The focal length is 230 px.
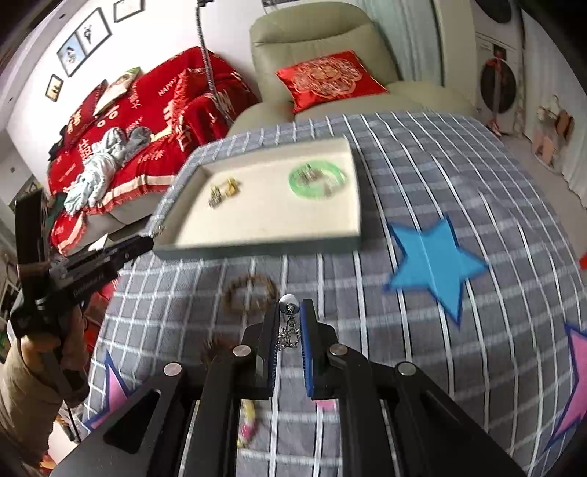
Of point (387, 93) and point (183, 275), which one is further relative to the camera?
point (387, 93)

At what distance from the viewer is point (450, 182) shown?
24.8cm

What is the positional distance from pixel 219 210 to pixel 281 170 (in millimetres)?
120

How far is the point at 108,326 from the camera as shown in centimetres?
26.7

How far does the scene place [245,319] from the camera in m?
0.223

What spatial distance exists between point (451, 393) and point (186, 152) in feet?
3.579

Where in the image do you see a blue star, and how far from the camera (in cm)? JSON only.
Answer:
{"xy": [437, 264], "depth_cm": 19.7}

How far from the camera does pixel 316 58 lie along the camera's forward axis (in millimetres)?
843

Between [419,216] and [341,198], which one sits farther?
[341,198]

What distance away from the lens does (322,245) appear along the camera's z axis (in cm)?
22.6

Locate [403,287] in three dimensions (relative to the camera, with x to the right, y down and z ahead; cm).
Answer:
(11.1, 3.5, 19.6)

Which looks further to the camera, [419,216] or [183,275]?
[183,275]

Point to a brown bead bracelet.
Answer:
(250,294)

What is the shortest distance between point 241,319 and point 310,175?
0.713ft

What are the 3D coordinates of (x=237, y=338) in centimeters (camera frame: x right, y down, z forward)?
(-5.0, 8.8, 21.2)

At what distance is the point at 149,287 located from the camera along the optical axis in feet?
0.959

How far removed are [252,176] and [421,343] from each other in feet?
1.129

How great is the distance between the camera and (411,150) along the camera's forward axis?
1.013ft

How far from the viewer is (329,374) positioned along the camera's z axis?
70mm
